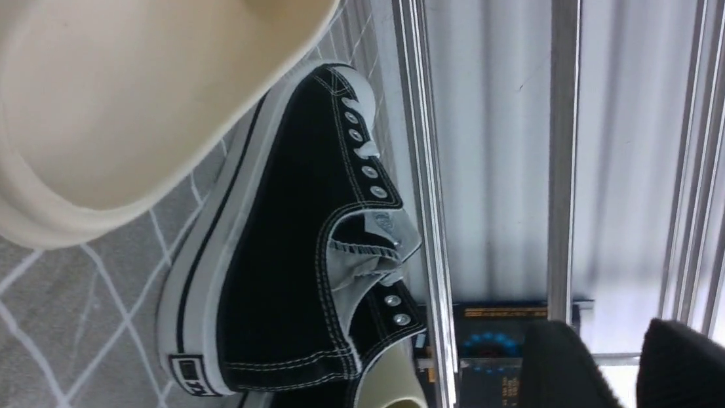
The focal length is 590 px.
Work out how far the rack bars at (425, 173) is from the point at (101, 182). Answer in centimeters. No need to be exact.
Around 55 cm.

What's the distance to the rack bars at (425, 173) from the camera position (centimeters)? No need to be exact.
The depth is 72 cm.

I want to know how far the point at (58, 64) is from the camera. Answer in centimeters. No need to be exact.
18 cm, roughly.

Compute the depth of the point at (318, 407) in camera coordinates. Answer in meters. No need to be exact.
The point at (318, 407) sits about 0.32 m away.

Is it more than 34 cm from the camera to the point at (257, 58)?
No

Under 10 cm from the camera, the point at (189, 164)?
No

